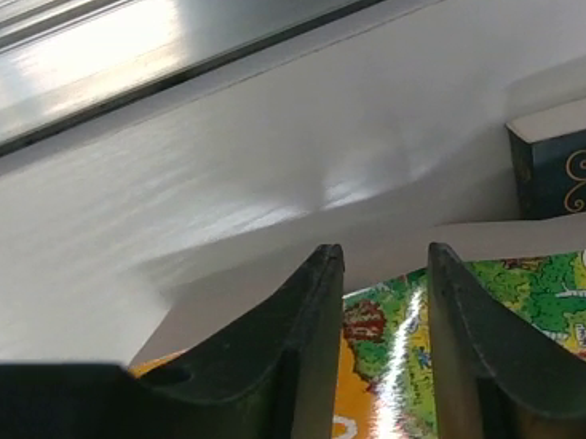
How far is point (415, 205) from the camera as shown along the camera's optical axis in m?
0.161

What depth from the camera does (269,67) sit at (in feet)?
0.468

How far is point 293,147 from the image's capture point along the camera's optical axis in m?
0.152

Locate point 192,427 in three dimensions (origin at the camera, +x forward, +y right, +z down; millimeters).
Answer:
(46, -7, 15)

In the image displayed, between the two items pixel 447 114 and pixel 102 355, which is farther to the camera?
pixel 102 355

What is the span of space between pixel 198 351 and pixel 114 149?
0.246 feet

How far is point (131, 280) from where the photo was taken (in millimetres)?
167

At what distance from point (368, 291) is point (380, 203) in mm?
27

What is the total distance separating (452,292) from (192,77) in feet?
0.264

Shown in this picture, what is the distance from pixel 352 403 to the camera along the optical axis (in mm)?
154

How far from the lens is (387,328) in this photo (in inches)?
5.78

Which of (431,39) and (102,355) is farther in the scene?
(102,355)

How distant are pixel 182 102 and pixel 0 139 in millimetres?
44

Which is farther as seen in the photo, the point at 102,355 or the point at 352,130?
the point at 102,355

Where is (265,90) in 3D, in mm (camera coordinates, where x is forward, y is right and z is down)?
(145, -6, -30)

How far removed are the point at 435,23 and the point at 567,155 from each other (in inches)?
1.73

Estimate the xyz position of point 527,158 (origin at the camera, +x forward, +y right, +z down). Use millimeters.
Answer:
(142, 56, -14)

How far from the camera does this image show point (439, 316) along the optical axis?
11.1 centimetres

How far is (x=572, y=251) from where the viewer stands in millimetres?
129

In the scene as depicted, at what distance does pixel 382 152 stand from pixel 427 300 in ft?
0.124

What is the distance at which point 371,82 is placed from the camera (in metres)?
0.145
